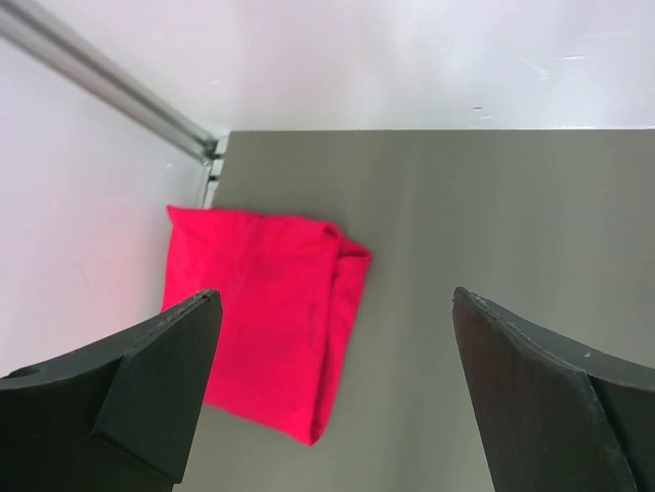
closer: the point at (211, 24) or the red shirt near (271, 308):
point at (211, 24)
the point at (296, 177) compared to the point at (187, 202), nearer:
point at (296, 177)
the point at (281, 297) range from camera (cm):
39.1
farther target (the point at (576, 98), the point at (164, 81)):
point at (164, 81)
